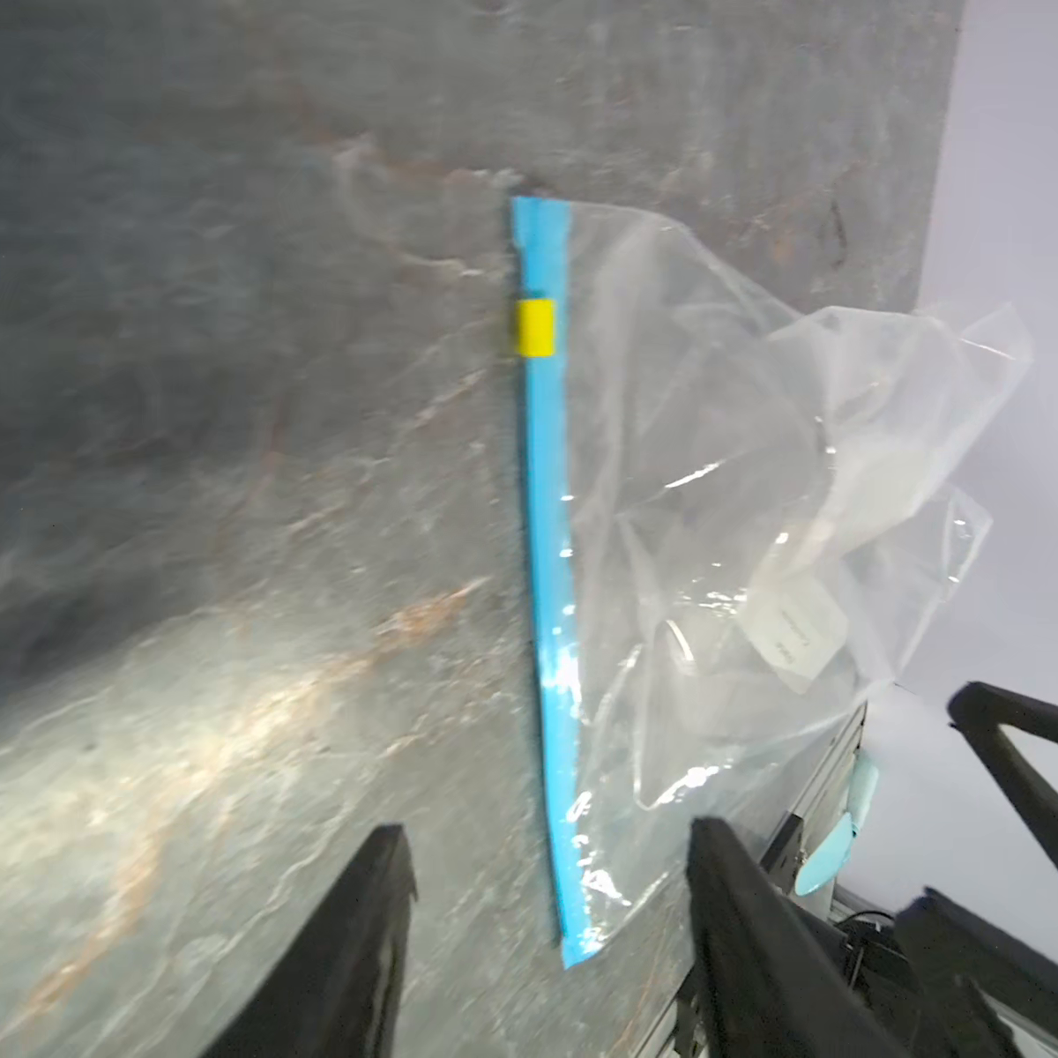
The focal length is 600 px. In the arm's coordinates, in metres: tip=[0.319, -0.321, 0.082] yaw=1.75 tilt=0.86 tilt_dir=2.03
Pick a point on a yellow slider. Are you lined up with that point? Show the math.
Yellow slider: at (533, 327)
Going straight down, the gripper lands at: (309, 701)
Offset right in the picture ≈ 0.066 m
Offset up in the picture ≈ 0.080 m
Picture right, in the arm's axes = (cos(yaw), sin(yaw)) = (cos(1.75), sin(1.75)) = (-0.178, 0.984)
Picture up, in the arm's axes = (-sin(yaw), cos(yaw)) = (-0.984, -0.178)
Move = offset right × picture right + offset up × picture up = 0.066 × (-0.178, 0.984) + 0.080 × (-0.984, -0.178) = (-0.090, 0.051) m
New position = tip + move = (0.319, -0.321) + (-0.090, 0.051) = (0.229, -0.270) m
Length of the move = √((-0.090)² + 0.051²) = 0.103 m
Lined up (within 0.02 m)? 0.103 ≥ 0.02, so no
